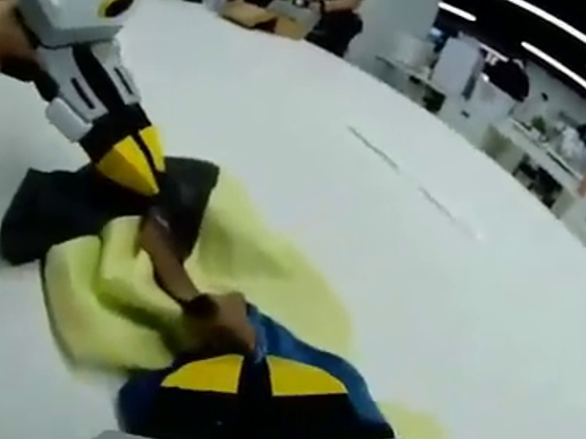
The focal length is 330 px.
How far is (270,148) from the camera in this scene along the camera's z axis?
40.0cm

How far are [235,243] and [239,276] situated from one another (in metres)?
0.022

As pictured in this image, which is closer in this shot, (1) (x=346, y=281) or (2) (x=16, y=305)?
(2) (x=16, y=305)

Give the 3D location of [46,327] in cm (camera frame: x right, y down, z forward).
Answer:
(-13.3, 6.3, 14.3)

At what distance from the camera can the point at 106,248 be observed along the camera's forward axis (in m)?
0.177

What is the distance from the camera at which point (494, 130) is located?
2.111m

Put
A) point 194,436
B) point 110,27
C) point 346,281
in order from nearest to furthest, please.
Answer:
point 194,436
point 110,27
point 346,281

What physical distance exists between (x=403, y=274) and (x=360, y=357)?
112 millimetres

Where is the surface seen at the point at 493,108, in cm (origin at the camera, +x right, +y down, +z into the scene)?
(144.8, -74.1, 198.9)

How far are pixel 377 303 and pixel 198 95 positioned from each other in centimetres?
37.9

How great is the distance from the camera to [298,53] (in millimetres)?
1017

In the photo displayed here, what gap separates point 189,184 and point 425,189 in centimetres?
38.6

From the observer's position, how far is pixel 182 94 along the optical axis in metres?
0.444

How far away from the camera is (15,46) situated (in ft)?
0.489

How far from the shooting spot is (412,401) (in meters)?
0.195

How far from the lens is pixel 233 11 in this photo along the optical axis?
1.210 meters

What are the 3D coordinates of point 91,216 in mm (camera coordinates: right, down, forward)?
(-128, 0, 188)

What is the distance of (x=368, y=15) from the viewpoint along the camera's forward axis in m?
2.504

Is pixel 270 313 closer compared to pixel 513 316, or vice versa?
pixel 270 313

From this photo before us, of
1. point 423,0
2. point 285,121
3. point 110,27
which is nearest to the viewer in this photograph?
point 110,27

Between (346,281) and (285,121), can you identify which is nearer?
(346,281)

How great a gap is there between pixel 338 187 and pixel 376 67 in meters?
2.898

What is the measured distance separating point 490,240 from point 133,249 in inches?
18.51
